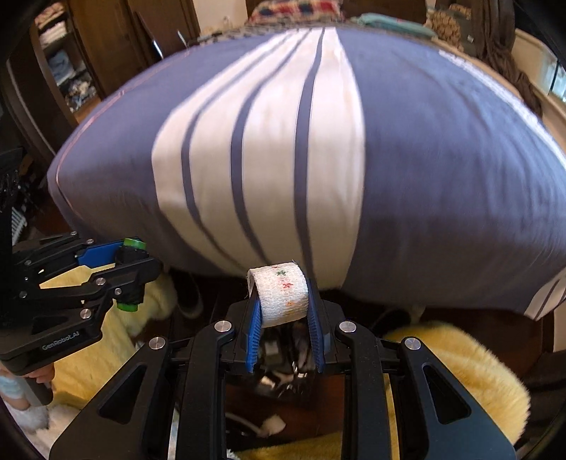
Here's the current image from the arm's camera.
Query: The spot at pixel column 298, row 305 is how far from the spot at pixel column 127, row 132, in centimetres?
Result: 30.7 cm
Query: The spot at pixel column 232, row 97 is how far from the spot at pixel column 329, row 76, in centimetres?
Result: 11.3 cm
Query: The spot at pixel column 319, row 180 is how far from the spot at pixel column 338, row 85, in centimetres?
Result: 11.7 cm
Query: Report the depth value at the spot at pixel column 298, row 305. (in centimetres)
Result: 10.8 cm
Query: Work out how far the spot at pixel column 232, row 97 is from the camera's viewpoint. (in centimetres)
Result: 19.8 cm
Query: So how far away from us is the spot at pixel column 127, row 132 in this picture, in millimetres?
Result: 222 mm
